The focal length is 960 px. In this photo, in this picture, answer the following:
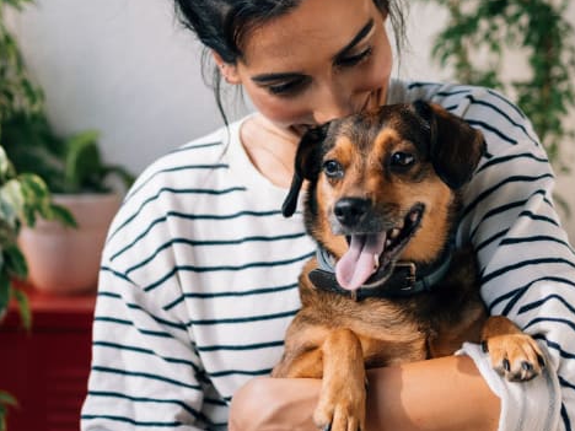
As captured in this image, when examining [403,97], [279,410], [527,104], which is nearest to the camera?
[279,410]

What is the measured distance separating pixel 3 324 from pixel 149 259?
119 centimetres

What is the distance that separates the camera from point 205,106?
2868 mm

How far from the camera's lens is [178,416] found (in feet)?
4.67

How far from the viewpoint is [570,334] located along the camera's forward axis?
120cm

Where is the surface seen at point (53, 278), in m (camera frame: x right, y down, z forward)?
(-0.63, 0.17, 2.58)

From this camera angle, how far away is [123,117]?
2.87 m

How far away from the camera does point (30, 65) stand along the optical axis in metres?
2.80

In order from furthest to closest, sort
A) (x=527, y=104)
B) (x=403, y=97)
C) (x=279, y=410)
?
(x=527, y=104)
(x=403, y=97)
(x=279, y=410)

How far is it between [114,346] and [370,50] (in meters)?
0.58

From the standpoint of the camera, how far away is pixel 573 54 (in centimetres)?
266

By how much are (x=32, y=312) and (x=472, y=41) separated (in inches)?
53.2

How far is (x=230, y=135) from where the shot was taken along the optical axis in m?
1.52

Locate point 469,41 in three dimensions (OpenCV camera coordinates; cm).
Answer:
(48, -46, 259)

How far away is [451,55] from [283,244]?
1361mm

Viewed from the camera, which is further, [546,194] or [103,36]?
[103,36]

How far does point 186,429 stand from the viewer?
4.67ft

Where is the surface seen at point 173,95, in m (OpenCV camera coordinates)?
(-0.34, -0.36, 2.86)

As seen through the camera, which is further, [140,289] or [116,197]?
[116,197]

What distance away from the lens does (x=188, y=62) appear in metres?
2.84

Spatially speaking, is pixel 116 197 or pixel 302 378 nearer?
pixel 302 378

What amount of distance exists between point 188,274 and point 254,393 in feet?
0.73

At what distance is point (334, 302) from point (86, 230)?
1377 mm
